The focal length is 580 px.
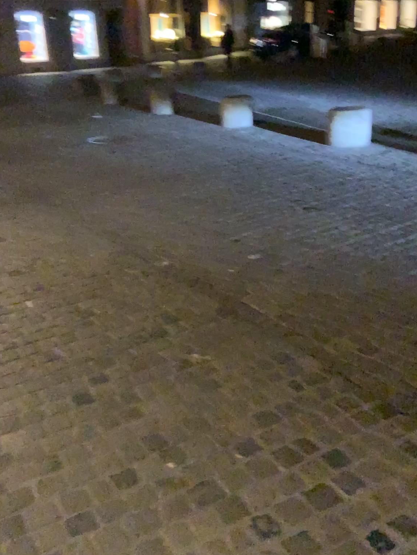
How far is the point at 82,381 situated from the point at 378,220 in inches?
105

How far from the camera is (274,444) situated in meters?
2.11

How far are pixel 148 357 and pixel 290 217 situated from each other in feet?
7.04

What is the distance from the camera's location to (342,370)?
2.55 meters

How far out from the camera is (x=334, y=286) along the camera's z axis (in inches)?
130

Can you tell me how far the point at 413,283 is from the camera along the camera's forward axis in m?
3.28

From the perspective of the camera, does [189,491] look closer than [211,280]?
Yes

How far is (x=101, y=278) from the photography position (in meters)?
3.57

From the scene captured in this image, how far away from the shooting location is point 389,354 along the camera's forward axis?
2659 millimetres

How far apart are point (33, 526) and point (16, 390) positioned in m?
0.79

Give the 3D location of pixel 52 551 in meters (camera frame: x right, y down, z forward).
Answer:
(-0.45, 0.79, 1.70)

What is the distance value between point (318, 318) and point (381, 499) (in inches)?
47.9

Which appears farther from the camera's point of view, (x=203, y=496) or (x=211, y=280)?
(x=211, y=280)

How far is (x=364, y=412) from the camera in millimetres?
2283

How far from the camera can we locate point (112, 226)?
177 inches

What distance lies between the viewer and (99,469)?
201cm

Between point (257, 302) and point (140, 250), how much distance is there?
1.14 meters

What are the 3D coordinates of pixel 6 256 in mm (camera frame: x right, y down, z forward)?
(-1386, -146, 3944)

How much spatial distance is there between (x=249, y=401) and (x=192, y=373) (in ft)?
1.04

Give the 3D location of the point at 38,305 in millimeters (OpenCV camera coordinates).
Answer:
(-945, 156, 3223)
